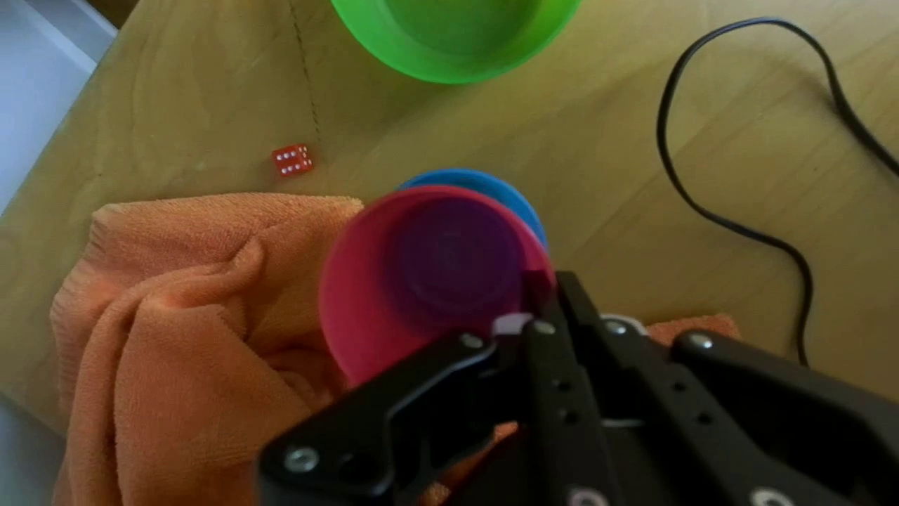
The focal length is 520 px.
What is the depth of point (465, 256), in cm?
20.8
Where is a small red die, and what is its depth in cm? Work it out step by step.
Pixel: (292, 160)
Opposite edges: (275, 165), (310, 155)
Span in the image = sqrt((310 - 275)^2 + (165 - 155)^2) = 36 px
Real span ≈ 1.9 cm
Depth = focal length * real span / span in the image = 520 * 1.9 / 36 = 27.4 cm
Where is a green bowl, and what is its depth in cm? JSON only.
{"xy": [457, 35], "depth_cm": 26.6}
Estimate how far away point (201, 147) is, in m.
0.294
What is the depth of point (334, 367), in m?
0.294
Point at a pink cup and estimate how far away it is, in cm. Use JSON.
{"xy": [379, 289], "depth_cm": 19.5}
